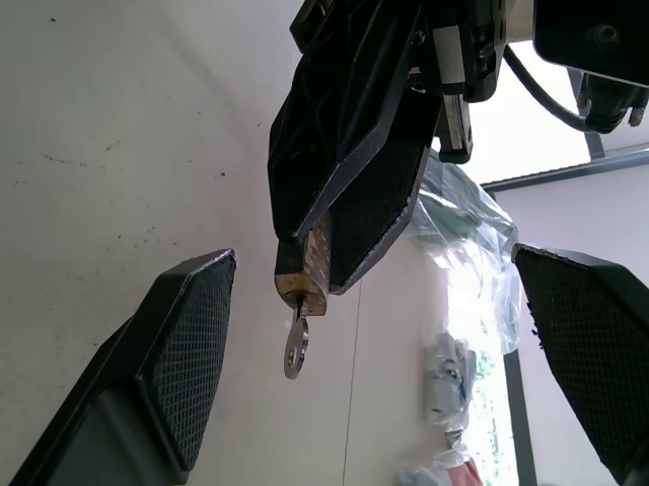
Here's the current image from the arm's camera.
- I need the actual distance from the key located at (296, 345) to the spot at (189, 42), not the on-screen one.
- approximately 175 millimetres
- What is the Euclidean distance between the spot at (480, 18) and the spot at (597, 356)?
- approximately 82 millimetres
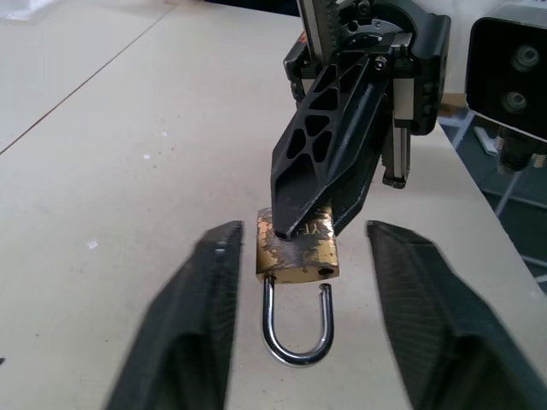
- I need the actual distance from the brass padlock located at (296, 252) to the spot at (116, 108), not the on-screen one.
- approximately 285 millimetres
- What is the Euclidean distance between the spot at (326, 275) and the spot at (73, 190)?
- approximately 204 millimetres
